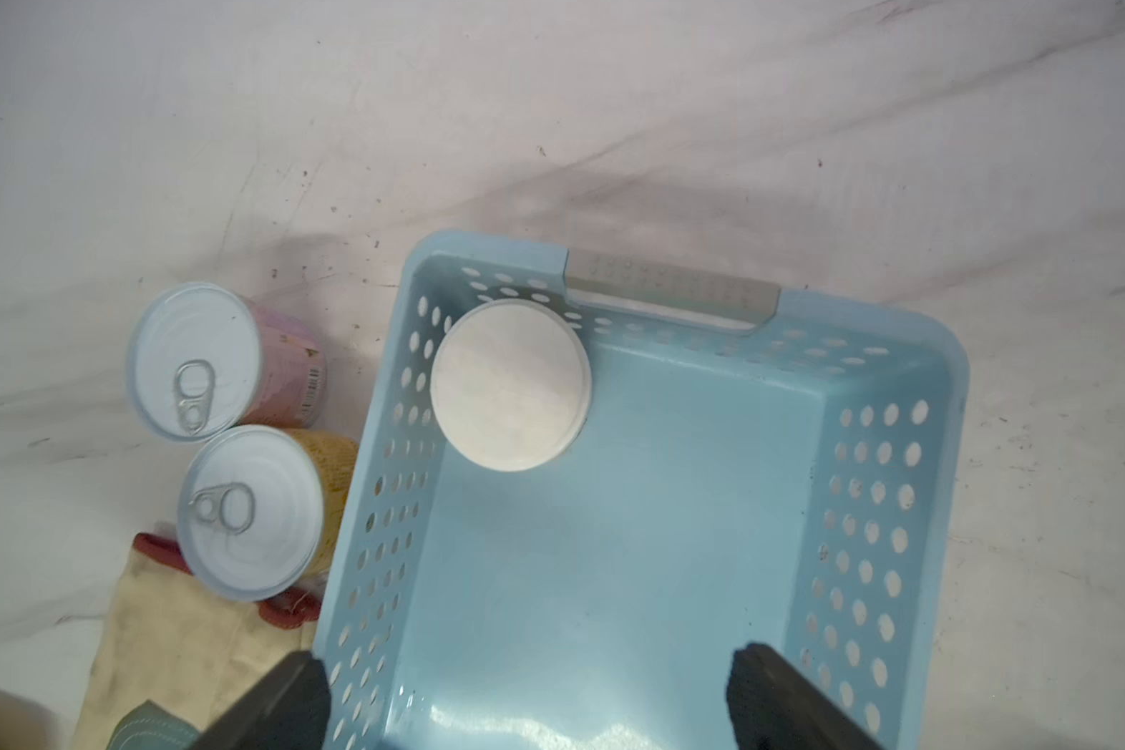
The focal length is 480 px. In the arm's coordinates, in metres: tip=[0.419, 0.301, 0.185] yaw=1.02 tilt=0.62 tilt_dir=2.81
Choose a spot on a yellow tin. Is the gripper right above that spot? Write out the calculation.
Yellow tin: pixel (250, 510)
Where the gripper would land: (571, 545)
Offset right in the image ~ -0.147 m
Offset up in the image ~ 0.019 m
Image right, in the arm's axes = (cos(yaw), sin(yaw)) = (cos(1.02), sin(1.02)) = (0.523, 0.852)
Image up, in the arm's axes = (-sin(yaw), cos(yaw)) = (-0.852, 0.523)
Move = offset right * image right + offset up * image up = -0.147 * (0.523, 0.852) + 0.019 * (-0.852, 0.523) = (-0.093, -0.115) m
Target = tip + move = (0.419, 0.301) + (-0.093, -0.115) = (0.326, 0.186) m
Length of the move = sqrt((-0.093)**2 + (-0.115)**2) = 0.148 m
Lined up (within 0.02 m)? 0.148 >= 0.02, so no
